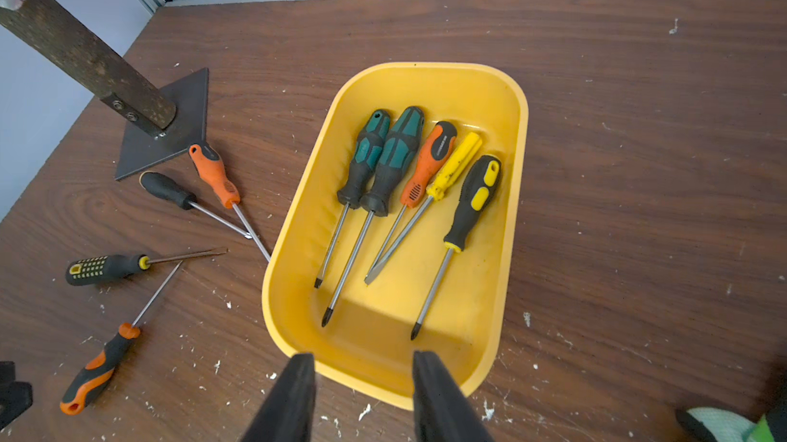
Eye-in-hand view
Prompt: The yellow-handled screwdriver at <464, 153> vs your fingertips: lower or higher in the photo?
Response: The yellow-handled screwdriver at <464, 153> is higher in the photo.

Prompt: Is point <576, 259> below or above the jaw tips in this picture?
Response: Point <576, 259> appears above the jaw tips in the picture.

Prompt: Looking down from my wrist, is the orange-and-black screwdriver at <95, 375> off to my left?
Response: yes

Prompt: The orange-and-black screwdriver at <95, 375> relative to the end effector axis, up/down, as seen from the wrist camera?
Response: 20.3 centimeters down in the tool frame.

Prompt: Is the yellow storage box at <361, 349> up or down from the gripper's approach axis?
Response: Move the gripper down.

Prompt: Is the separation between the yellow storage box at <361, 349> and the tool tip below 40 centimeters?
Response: yes

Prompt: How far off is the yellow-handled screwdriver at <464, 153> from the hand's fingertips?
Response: 23.6 centimeters away.

